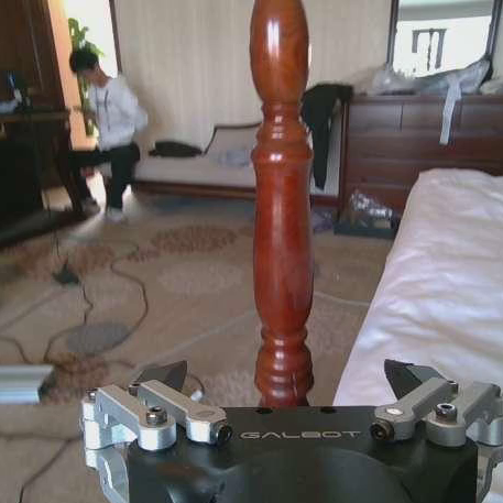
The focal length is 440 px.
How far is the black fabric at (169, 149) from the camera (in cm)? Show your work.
True size: about 41.1 cm
Edges: (153, 149), (199, 149)
Size in the image = 199 - 153 = 46 px
Depth = focal length * true size / size in the image = 440 * 41.1 / 46 = 393.1 cm
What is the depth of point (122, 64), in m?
3.966
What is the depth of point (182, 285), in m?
2.220
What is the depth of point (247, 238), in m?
2.928
